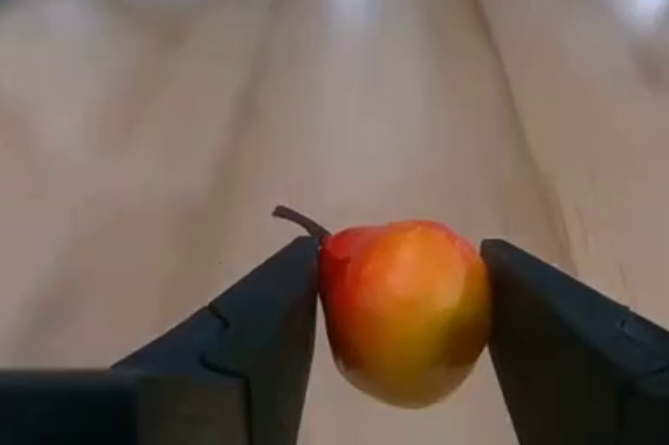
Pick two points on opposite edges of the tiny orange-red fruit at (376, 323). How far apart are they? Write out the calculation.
Real size ≈ 2.6 cm
Endpoints: (370, 393), (387, 223)
Size in pixels = √((387 − 370)² + (393 − 223)²) = 171 px
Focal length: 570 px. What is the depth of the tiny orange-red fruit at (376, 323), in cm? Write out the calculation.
Depth = focal length × real size ÷ size in pixels = 570 × 2.6 ÷ 171 = 8.7 cm
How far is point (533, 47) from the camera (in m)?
0.320
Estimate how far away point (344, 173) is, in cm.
24.1
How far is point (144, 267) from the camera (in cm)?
20.5
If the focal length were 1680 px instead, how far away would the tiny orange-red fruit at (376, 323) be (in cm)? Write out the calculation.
Depth = focal length × real size ÷ size in pixels = 1680 × 2.6 ÷ 171 = 25.5 cm
